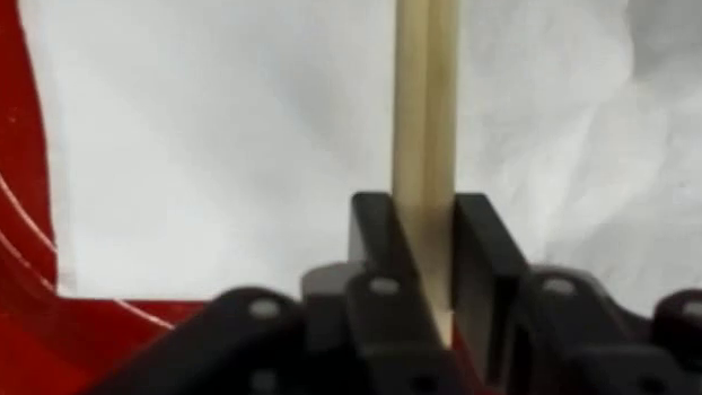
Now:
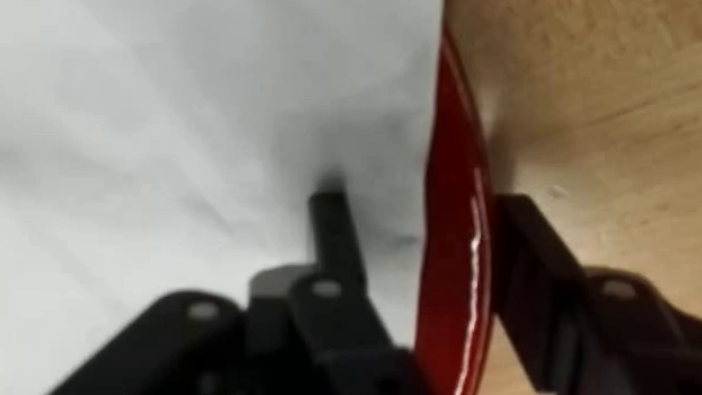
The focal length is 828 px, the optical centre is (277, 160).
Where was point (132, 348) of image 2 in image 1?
on the gripper
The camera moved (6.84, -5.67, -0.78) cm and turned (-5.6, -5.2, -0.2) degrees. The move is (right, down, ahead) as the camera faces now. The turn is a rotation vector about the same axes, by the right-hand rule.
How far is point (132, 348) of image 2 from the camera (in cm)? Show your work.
Same point in image 1: it moves with the camera, so can't triangulate
Estimated depth ≈ 10.8 cm
